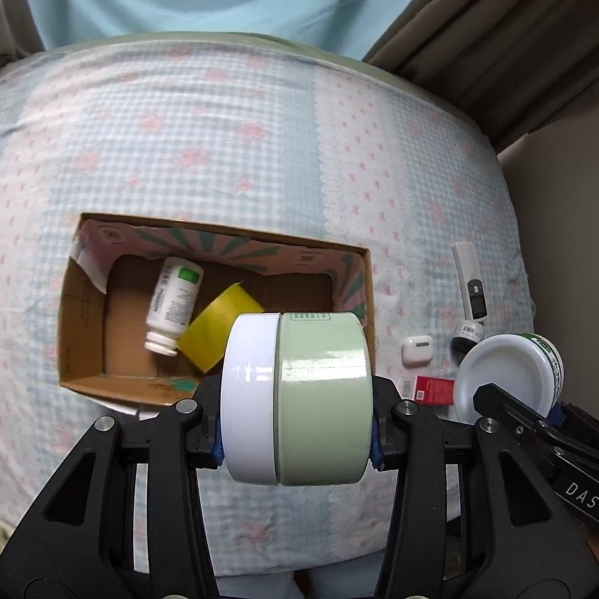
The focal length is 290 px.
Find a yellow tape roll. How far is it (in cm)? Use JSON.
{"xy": [217, 330], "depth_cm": 25.0}
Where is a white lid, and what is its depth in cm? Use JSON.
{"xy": [250, 407], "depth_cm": 7.5}
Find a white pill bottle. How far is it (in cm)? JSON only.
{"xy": [173, 307], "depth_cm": 28.1}
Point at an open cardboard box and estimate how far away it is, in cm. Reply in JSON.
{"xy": [81, 300], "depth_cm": 23.4}
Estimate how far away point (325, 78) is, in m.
0.484
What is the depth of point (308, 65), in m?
0.477
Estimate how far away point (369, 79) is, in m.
0.513
